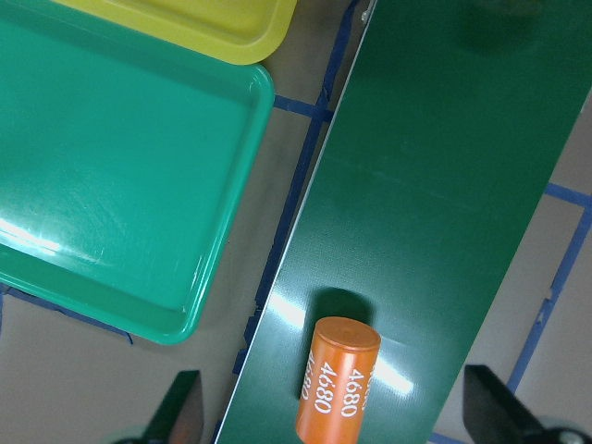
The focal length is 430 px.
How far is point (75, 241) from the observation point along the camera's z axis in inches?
15.41

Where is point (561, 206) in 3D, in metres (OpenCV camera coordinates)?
(0.219, -0.013, 0.357)

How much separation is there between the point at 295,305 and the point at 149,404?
0.209m

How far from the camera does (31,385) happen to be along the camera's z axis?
422 millimetres

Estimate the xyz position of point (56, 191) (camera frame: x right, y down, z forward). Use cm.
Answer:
(-21.6, -2.8, 38.5)

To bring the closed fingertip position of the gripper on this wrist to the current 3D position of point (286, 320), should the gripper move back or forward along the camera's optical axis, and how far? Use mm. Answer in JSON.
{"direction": "forward", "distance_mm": 157}

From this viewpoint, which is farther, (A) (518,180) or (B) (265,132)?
(B) (265,132)

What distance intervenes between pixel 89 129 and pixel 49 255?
0.123 metres

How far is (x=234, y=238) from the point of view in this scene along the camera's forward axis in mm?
382

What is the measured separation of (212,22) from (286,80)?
0.247ft

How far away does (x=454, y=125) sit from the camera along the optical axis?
0.286m

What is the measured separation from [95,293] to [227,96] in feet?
0.693

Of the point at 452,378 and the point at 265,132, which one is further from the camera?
the point at 265,132

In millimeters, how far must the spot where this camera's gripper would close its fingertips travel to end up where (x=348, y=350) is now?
123

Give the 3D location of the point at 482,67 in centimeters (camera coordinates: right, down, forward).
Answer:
(12.0, -10.0, 27.9)

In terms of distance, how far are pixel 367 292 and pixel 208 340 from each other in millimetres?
172

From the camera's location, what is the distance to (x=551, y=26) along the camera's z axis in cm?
27.2

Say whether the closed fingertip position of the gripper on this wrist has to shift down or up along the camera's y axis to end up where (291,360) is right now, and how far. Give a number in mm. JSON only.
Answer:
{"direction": "down", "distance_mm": 46}

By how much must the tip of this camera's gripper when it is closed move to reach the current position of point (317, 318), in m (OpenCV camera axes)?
(0.003, 0.013, 0.155)

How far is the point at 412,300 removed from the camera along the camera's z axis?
0.308 m

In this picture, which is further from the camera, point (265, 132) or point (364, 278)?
point (265, 132)

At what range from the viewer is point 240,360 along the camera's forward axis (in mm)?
401

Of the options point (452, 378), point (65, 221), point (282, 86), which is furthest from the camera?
point (65, 221)

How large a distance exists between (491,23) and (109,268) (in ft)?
1.185

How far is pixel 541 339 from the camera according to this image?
0.377 meters

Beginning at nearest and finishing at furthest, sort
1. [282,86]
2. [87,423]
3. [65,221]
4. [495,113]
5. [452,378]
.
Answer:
[495,113] < [452,378] < [282,86] < [65,221] < [87,423]

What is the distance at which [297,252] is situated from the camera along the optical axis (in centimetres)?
30.8
